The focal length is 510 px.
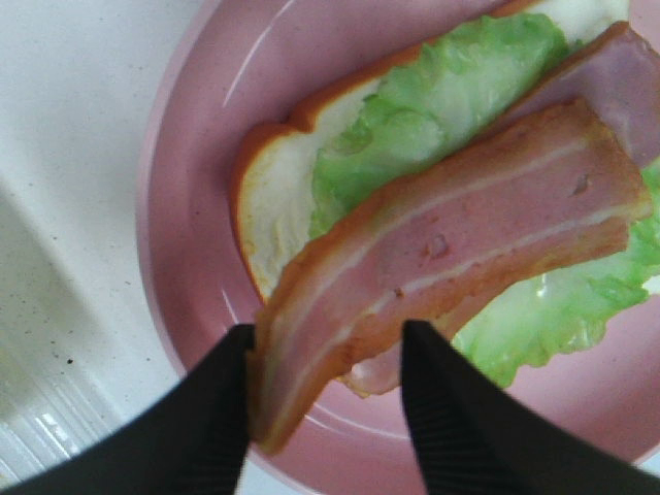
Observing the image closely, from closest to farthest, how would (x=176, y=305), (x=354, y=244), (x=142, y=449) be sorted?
(x=142, y=449) → (x=354, y=244) → (x=176, y=305)

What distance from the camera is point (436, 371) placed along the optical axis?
93 millimetres

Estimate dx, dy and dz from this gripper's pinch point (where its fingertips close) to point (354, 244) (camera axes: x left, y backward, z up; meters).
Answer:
(-0.007, -0.011, 0.026)

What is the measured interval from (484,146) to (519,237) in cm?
2.9

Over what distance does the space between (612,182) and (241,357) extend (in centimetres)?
11.3

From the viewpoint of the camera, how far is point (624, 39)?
136 mm

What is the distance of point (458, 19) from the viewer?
0.511 ft

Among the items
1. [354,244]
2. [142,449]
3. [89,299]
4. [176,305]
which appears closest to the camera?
[142,449]

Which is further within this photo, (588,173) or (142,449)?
(588,173)

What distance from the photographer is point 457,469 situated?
0.081m

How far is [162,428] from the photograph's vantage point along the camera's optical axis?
7.6 cm

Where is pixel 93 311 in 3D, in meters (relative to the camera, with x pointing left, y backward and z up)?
(0.081, -0.176, -0.030)

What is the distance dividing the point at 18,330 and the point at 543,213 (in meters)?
0.174

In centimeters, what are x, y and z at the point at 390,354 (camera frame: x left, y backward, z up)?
(-1.9, -15.5, -3.9)

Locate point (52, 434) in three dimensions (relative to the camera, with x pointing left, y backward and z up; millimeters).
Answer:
(100, -187, -76)

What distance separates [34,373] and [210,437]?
0.133 metres

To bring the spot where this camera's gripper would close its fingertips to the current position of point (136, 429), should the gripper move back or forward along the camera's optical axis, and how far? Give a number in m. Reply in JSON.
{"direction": "back", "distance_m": 0.045}

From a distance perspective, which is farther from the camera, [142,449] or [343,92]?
[343,92]

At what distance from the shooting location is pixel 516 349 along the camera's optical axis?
6.62 inches

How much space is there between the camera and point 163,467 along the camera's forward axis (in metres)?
0.065

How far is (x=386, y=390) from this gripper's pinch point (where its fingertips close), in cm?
4.6

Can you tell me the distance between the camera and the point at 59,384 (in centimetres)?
18.2

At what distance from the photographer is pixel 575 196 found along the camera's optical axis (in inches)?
5.72

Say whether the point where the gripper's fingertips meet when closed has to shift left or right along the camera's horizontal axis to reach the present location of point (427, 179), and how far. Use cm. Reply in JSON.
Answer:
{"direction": "right", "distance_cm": 2.8}

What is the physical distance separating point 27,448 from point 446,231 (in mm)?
170

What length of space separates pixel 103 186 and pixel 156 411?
10.4cm
